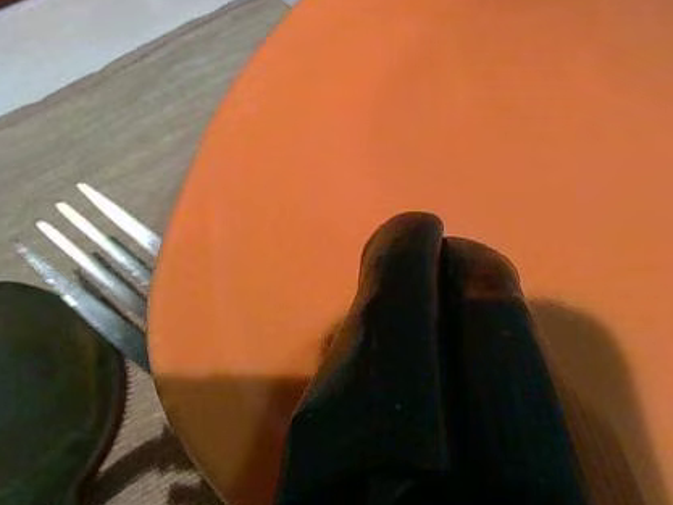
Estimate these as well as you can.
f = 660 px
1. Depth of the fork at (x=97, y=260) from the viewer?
about 16.6 centimetres
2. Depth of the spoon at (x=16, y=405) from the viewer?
about 14.1 centimetres
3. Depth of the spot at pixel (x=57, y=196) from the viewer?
about 20.2 centimetres
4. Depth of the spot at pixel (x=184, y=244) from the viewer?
about 15.0 centimetres
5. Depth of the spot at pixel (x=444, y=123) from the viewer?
about 14.9 centimetres
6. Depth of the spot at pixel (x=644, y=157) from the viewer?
about 12.3 centimetres
